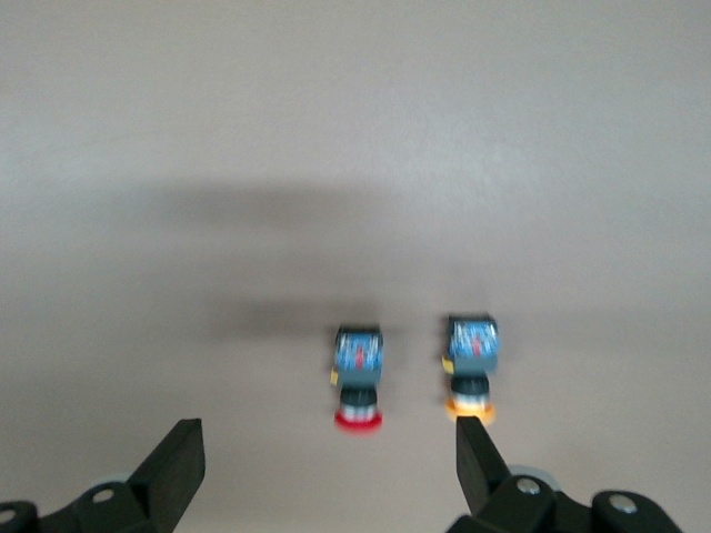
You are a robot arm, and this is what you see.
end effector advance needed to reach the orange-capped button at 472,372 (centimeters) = 16
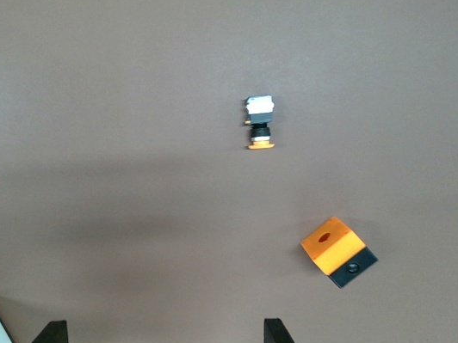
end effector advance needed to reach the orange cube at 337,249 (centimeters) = 32
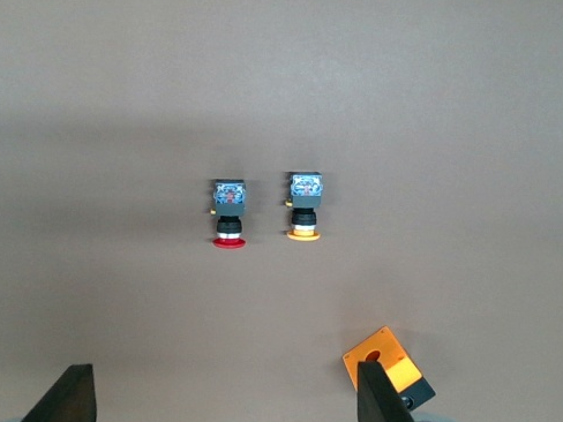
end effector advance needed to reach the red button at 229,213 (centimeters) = 35
